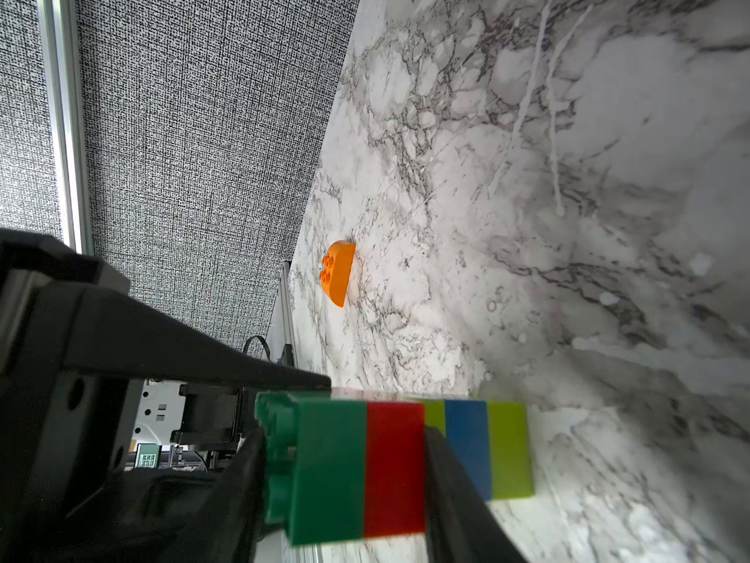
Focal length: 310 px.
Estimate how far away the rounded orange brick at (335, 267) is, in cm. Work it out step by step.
Physical size ≈ 5.7 cm
Endpoints: (330, 299), (341, 240)
Apparent size = √((341 - 330)² + (299 - 240)²) = 60 px
Distance from the camera = focal length · physical size / apparent size = 310 · 5.7 / 60 = 29.4 cm
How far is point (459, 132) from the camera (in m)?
0.18
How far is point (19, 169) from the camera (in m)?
0.54
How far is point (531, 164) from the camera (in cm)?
13.5
